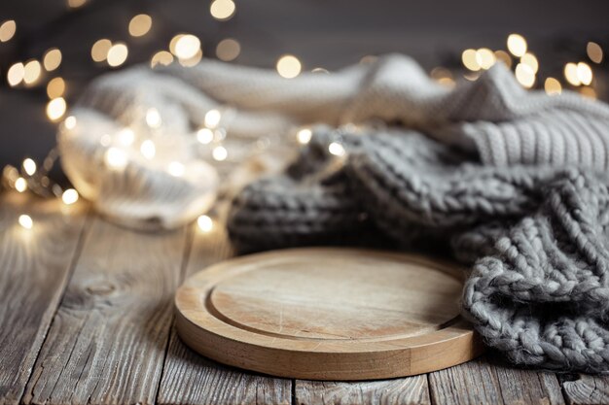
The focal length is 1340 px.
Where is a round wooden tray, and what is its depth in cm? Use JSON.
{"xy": [327, 315], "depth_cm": 109.7}
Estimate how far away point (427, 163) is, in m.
1.28
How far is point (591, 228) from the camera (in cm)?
108.0
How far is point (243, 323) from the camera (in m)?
1.08
